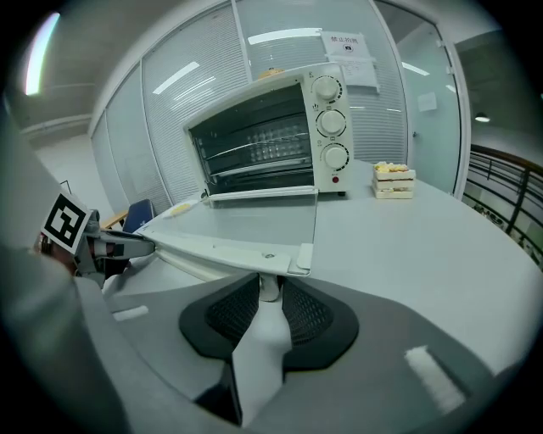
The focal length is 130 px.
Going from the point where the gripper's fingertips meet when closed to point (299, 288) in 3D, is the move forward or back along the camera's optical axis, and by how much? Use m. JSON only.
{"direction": "back", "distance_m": 0.026}

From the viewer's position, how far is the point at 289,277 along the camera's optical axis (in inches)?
3.75

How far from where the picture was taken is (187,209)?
0.387 meters

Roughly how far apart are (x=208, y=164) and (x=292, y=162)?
25.7 centimetres

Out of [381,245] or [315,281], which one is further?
[381,245]

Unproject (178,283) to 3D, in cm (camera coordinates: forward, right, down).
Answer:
(13.4, -12.3, 9.3)

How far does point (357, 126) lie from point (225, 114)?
83.7 cm

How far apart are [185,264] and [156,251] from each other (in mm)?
114

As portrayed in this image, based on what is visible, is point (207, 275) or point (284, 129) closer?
point (207, 275)

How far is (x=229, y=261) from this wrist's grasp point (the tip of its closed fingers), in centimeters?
3.2

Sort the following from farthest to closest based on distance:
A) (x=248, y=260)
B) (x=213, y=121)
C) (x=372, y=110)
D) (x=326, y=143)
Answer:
(x=372, y=110) > (x=213, y=121) > (x=326, y=143) > (x=248, y=260)

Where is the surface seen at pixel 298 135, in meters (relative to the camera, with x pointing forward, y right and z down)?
(0.420, 0.095, -0.283)

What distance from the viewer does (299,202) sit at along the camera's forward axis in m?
0.277

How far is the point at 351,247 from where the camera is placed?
138 millimetres

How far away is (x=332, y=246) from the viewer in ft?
0.485

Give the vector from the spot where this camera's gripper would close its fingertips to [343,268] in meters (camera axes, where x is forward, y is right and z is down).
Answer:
(0.010, 0.080, 0.004)

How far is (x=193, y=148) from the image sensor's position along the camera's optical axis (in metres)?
0.309

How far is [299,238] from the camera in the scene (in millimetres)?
174

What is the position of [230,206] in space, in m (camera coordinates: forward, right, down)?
(0.335, -0.113, -0.017)

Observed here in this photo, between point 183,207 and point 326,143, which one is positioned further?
point 183,207

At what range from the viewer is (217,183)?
1.289 ft

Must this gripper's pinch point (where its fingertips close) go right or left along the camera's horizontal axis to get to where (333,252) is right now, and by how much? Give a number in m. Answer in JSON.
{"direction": "right", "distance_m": 0.079}

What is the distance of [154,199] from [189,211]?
4.412ft

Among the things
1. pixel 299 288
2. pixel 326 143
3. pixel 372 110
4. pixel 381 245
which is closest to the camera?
pixel 299 288

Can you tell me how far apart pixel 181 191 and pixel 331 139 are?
1.301 meters

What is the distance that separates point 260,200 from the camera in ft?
1.072

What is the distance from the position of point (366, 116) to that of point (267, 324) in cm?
108.1
